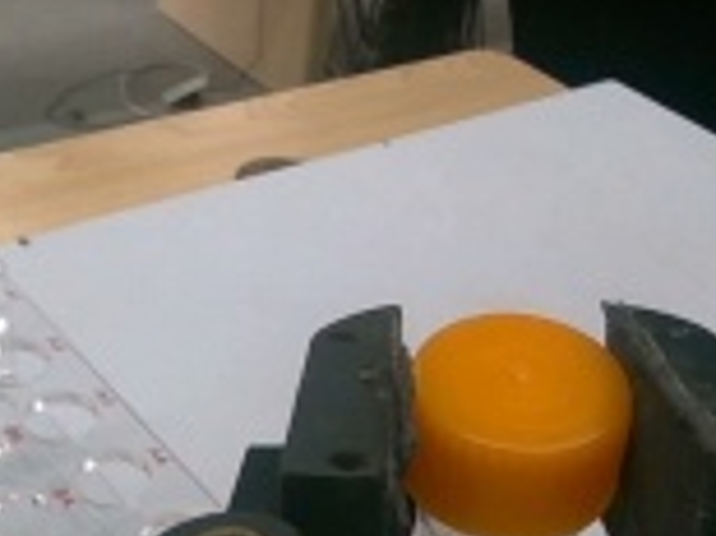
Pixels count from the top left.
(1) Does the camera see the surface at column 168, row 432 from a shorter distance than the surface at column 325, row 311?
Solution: yes
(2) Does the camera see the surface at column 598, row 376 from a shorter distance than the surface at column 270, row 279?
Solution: yes
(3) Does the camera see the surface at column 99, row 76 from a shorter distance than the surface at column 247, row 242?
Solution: no
